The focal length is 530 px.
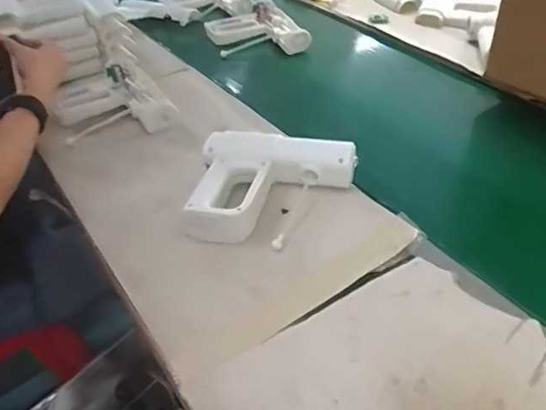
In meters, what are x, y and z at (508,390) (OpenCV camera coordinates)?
(0.220, 0.174, 0.507)

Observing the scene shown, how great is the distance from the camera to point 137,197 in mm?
815

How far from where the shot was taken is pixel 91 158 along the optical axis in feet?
2.867

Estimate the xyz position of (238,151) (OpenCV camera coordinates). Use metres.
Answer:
(-0.050, -0.076, 0.760)

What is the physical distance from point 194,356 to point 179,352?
18mm

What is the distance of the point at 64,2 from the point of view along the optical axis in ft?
3.638

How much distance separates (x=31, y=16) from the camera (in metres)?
1.077

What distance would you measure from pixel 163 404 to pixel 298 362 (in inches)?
25.55

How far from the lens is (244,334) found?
58.9 centimetres

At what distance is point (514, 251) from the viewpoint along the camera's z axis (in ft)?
4.067

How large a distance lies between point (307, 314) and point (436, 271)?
6.28 inches

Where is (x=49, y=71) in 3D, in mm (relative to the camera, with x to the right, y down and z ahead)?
(-367, -219, 870)

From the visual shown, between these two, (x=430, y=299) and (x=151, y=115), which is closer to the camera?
(x=430, y=299)

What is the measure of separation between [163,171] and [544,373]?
577 millimetres

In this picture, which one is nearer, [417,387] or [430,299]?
[417,387]

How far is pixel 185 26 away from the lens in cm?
135.4

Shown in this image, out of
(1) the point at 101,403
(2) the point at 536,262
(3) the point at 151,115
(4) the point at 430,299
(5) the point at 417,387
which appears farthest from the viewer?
(2) the point at 536,262

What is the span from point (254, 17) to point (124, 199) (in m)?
0.656

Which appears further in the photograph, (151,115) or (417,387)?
(151,115)

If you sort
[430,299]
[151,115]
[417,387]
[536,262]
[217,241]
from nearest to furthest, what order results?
[417,387] < [430,299] < [217,241] < [151,115] < [536,262]

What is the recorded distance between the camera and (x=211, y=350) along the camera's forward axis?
579mm

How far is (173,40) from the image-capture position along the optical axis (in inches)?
53.64

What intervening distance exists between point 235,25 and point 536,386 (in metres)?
0.996
